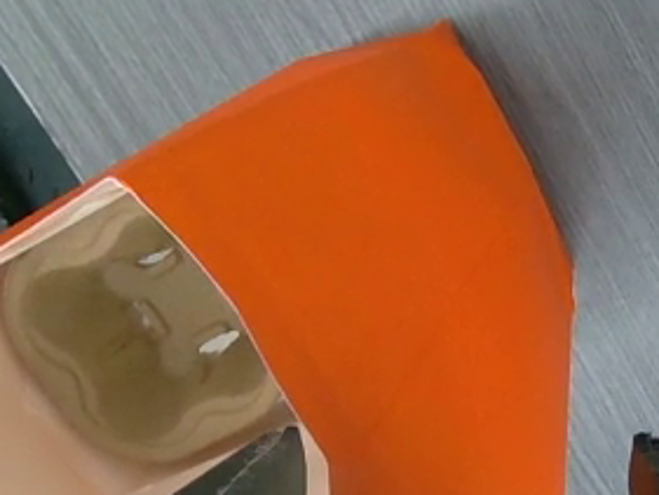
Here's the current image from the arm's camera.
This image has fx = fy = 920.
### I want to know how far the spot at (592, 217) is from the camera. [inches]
14.3 inches or so.

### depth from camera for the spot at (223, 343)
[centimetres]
Maybe 40.7 centimetres.

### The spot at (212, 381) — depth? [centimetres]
Approximately 40.9 centimetres.

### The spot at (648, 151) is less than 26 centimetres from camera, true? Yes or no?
no

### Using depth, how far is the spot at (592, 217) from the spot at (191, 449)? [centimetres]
About 20.0 centimetres.

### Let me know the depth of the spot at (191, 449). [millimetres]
Somewhere near 410 millimetres.

